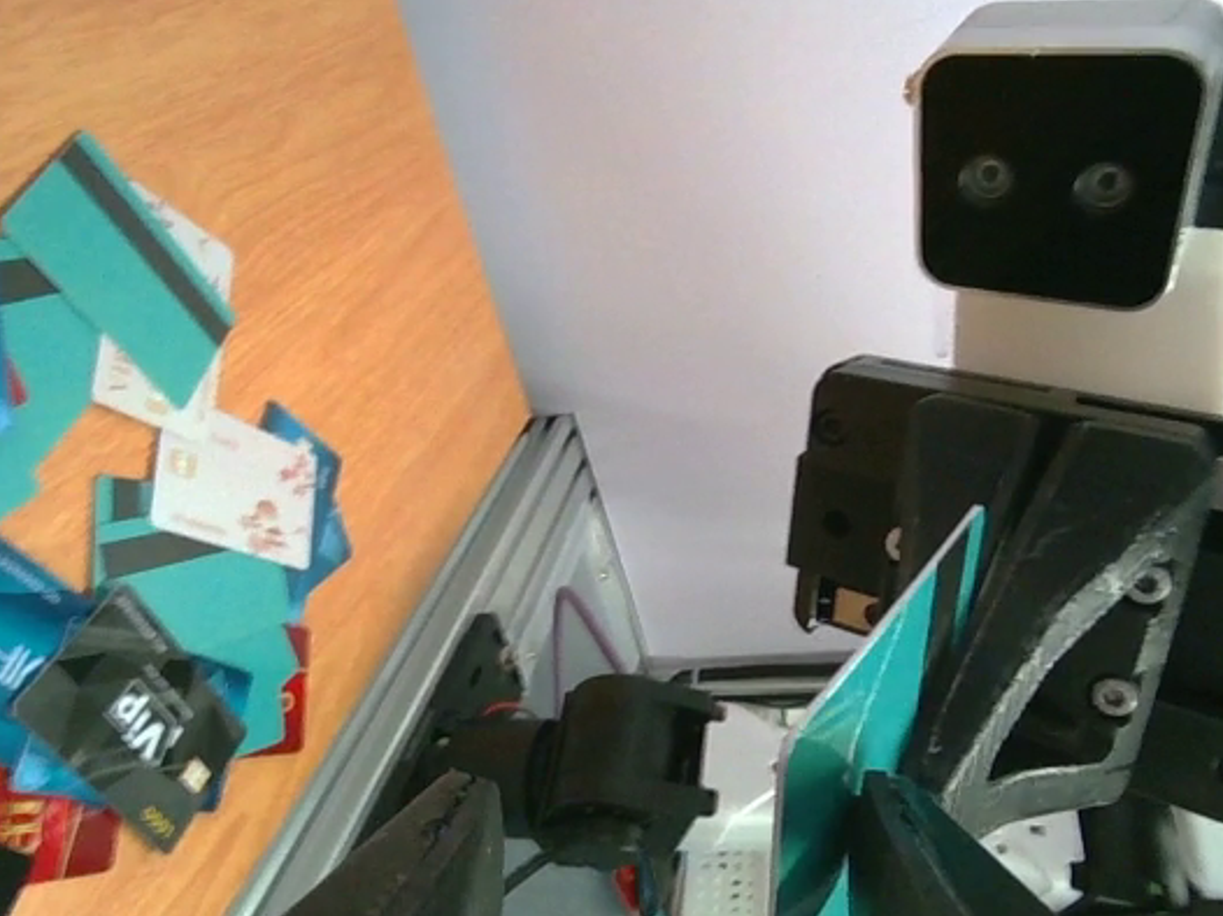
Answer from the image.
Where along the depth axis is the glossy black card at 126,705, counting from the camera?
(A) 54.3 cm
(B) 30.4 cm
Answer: B
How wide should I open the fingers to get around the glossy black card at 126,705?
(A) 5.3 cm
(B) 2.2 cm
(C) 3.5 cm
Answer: A
